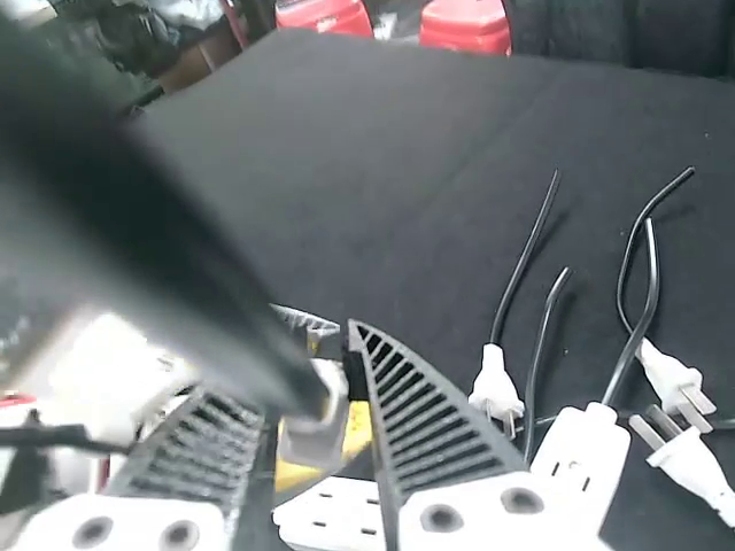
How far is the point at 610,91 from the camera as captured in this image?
0.421 meters

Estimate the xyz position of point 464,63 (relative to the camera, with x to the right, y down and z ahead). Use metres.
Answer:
(0.084, -0.209, 0.512)

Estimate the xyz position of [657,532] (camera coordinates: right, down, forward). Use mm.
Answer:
(111, 102, 206)

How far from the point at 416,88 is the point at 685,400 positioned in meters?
0.371

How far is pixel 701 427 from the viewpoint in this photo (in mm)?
231

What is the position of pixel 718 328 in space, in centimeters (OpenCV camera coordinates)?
(17.0, 2.7, 26.0)

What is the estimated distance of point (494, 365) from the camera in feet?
0.893

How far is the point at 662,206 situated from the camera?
325 mm

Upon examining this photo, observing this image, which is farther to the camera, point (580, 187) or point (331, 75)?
point (331, 75)

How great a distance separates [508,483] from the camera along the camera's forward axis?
8.1 centimetres

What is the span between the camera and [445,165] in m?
0.412

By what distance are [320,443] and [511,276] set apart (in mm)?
222

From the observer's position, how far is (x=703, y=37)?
0.405 metres

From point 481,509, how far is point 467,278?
257 mm

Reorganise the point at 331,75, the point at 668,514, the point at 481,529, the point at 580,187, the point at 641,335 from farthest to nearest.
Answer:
the point at 331,75 > the point at 580,187 > the point at 641,335 > the point at 668,514 > the point at 481,529

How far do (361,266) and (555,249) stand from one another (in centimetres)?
12.8

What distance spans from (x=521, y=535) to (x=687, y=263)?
0.884 feet

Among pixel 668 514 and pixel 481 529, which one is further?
pixel 668 514

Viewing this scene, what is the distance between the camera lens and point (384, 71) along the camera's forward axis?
543 mm

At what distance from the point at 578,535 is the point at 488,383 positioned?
193mm

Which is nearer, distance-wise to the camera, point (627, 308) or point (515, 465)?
point (515, 465)

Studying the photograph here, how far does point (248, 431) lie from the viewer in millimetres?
96

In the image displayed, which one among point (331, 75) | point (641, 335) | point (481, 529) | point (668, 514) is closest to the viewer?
point (481, 529)
